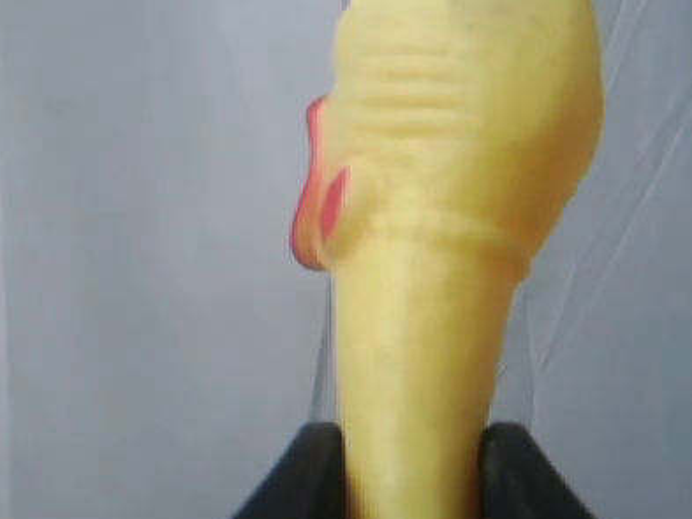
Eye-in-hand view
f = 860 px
When the surface at <99, 4> and the surface at <497, 433> are compared by distance to the camera, the closer is the surface at <497, 433>.
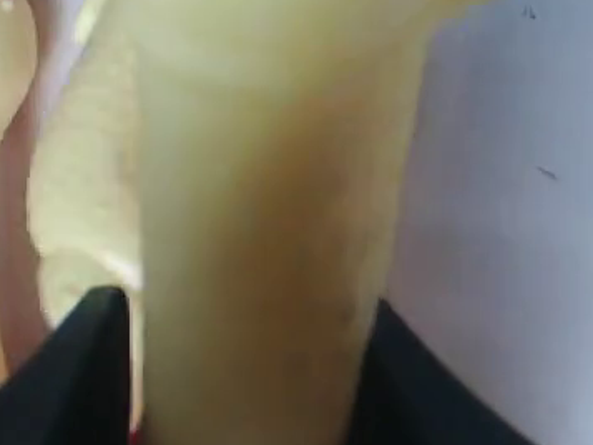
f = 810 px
When the surface at <4, 372> and the surface at <477, 156> are compared by distance to the camera, the closer is the surface at <477, 156>.
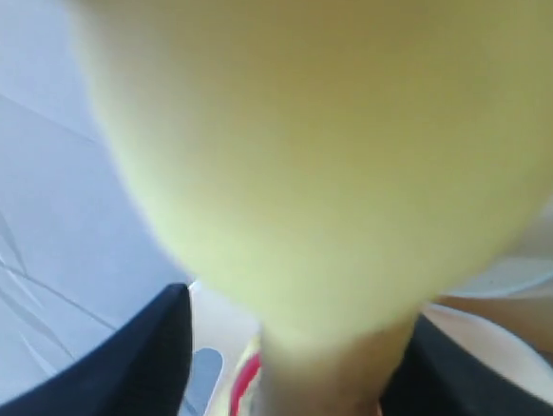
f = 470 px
When the surface at <28, 130> and the surface at <136, 259> are compared by distance to the camera, the closer is the surface at <28, 130>.
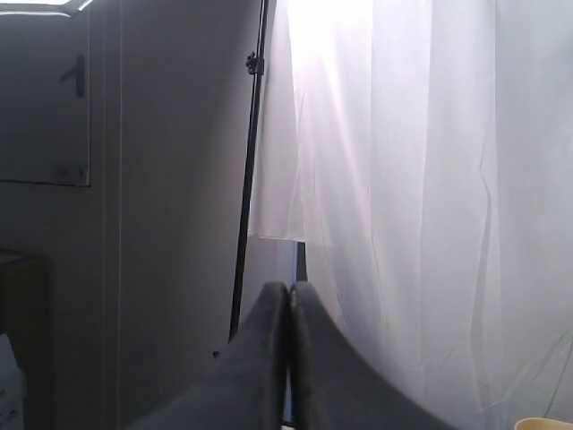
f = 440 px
When the surface at <156, 401> and the surface at <427, 227> are compared by distance to the camera, the closer is the surface at <427, 227>.
